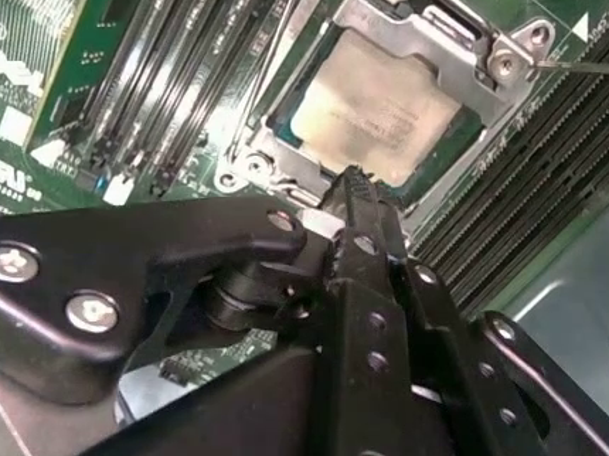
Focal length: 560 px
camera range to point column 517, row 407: 8.7 centimetres
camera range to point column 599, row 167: 18.6 centimetres
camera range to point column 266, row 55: 17.2 centimetres
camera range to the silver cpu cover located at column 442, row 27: 16.3 centimetres
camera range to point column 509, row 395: 8.9 centimetres
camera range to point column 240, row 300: 10.7 centimetres
